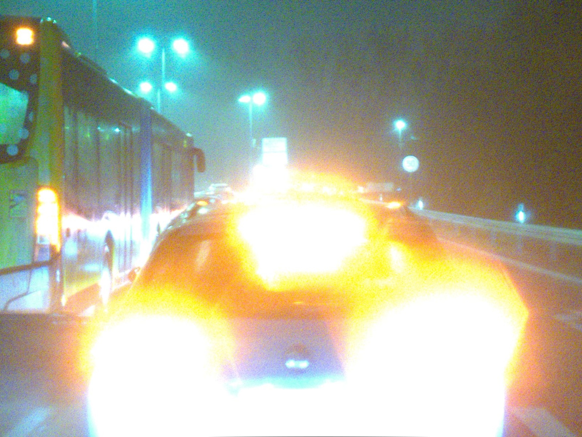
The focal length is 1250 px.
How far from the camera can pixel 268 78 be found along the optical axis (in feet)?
15.9

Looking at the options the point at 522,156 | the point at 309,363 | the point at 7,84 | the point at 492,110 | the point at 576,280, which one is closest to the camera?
the point at 309,363

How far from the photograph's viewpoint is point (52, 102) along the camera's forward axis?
10.9 metres

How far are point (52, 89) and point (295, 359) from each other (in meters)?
6.71

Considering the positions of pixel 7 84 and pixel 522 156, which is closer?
pixel 7 84

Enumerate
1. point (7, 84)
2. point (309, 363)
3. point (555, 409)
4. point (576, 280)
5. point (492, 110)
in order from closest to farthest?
1. point (309, 363)
2. point (555, 409)
3. point (7, 84)
4. point (576, 280)
5. point (492, 110)

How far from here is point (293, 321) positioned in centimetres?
476

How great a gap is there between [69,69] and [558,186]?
3747cm

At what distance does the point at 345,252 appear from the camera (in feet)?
16.3

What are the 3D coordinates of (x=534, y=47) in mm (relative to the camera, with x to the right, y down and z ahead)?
(8871, -6171, 45228)

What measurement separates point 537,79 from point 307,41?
4181 cm

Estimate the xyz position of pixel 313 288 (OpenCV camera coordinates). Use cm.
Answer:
(9, 27, 479)

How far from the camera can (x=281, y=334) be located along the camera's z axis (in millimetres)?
4713

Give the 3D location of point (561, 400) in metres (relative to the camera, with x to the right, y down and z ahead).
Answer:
(2.02, 1.35, 9.29)

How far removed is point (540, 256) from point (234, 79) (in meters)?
26.4

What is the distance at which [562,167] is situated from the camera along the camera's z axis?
154 ft

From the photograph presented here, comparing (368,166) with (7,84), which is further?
(7,84)

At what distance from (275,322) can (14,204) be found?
6.54m

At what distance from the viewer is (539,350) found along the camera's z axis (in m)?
12.3

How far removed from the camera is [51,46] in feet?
35.7

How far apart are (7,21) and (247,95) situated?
6605mm

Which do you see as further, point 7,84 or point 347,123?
point 7,84

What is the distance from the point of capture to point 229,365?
4.69 metres
